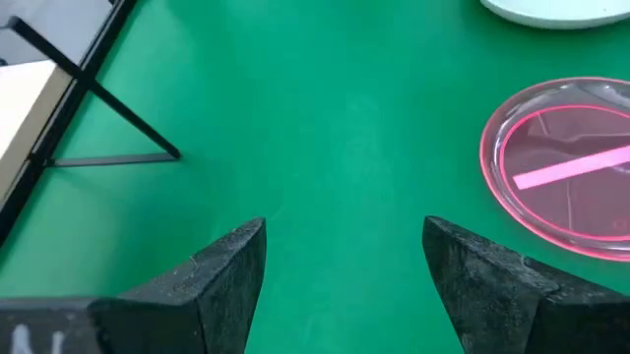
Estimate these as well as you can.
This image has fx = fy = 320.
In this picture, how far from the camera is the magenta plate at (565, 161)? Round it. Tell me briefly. 26 cm.
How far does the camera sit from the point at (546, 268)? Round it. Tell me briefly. Looks like 7 cm.
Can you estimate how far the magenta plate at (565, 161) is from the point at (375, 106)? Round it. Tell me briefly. About 17 cm, straight-line.
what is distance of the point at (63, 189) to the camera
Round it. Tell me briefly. 38 cm or so.
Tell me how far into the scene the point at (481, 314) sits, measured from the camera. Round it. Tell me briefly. Maybe 8 cm.
